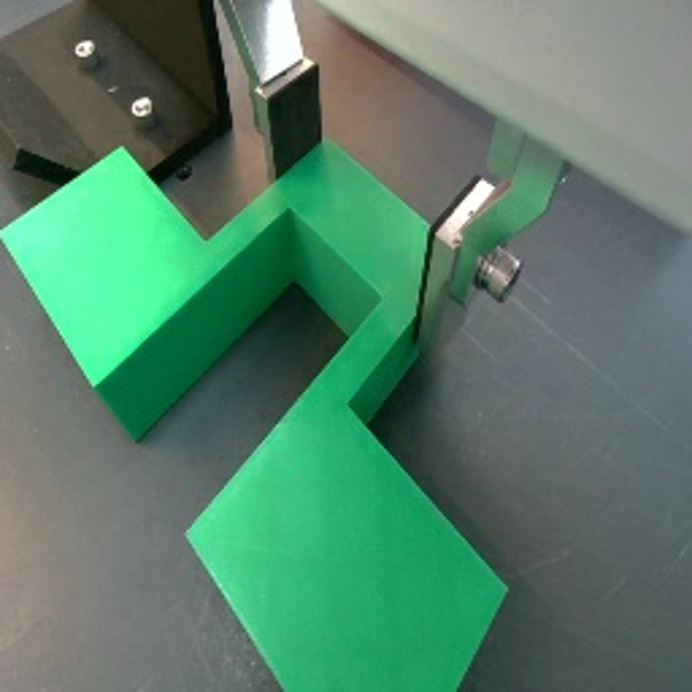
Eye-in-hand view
I'd like the distance from the camera to the black fixture @ (109, 82).
(a) 0.375 m
(b) 0.206 m
(b)
distance from camera to the spot at (85, 639)?
(a) 0.114 m
(b) 0.237 m
(a)
Which of the spot at (28, 206) and the spot at (163, 266) is the camera farther from?
(a) the spot at (28, 206)
(b) the spot at (163, 266)
(a)
Could you tell me how far apart the black fixture @ (109, 82) and the spot at (28, 206) really are?
(a) 0.129 m
(b) 0.555 m
(c) 0.062 m
(d) 0.268 m
(c)
